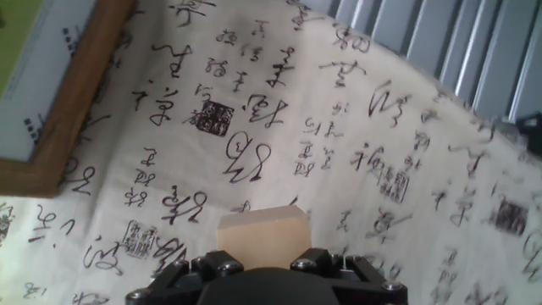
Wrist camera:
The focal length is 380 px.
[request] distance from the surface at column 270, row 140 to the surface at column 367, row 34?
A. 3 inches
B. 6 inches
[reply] B.
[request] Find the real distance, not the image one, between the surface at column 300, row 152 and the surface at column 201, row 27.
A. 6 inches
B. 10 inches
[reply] A.
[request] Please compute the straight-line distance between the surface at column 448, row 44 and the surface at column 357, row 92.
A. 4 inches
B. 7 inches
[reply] A.
